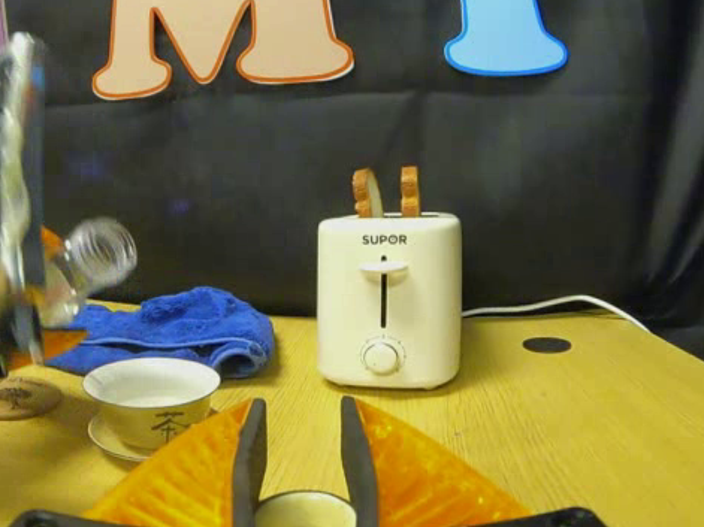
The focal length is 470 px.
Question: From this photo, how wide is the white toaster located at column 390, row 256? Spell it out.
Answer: one hundred twenty-five millimetres

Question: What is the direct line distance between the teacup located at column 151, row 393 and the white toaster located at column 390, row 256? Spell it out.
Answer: two hundred twenty-one millimetres

